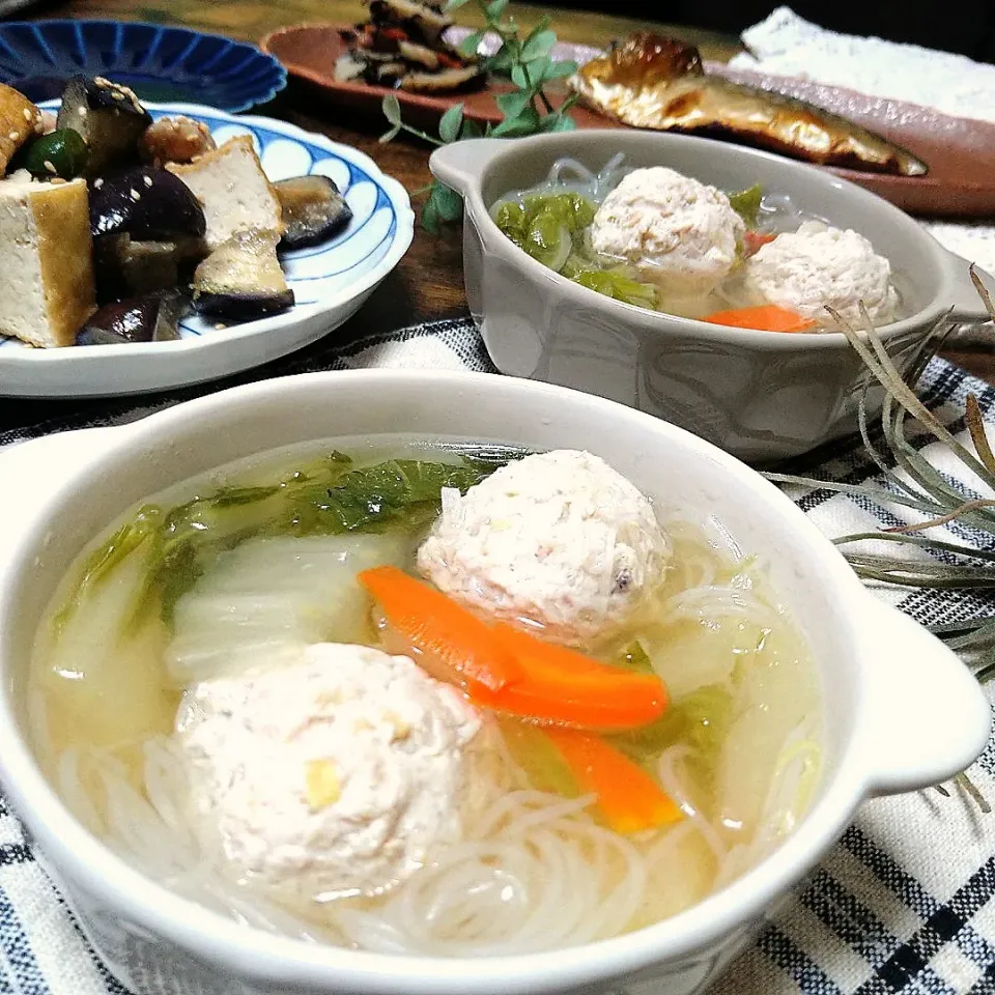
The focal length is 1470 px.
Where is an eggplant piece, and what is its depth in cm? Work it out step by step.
Position in the image: (145, 205)
Edge pixels: (90, 200), (203, 211)
Apparent span = √((203 - 90)² + (211 - 200)²) = 114 px
Real span ≈ 2.9 cm
Depth = focal length · real span / apparent span = 1470 · 2.9 / 114 = 37.4 cm
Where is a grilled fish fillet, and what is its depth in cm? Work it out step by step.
Position in the image: (726, 108)
Edge pixels: (583, 67), (925, 167)
Apparent span = √((925 - 583)² + (167 - 67)²) = 356 px
Real span ≈ 12.4 cm
Depth = focal length · real span / apparent span = 1470 · 12.4 / 356 = 51.2 cm
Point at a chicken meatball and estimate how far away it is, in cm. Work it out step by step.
Position in the image: (325, 769)
Edge pixels: (191, 779), (462, 759)
Apparent span = √((462 - 191)² + (779 - 759)²) = 272 px
Real span ≈ 4.6 cm
Depth = focal length · real span / apparent span = 1470 · 4.6 / 272 = 24.9 cm
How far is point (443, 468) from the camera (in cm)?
30.2
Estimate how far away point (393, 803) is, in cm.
24.5
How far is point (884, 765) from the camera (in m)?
0.24
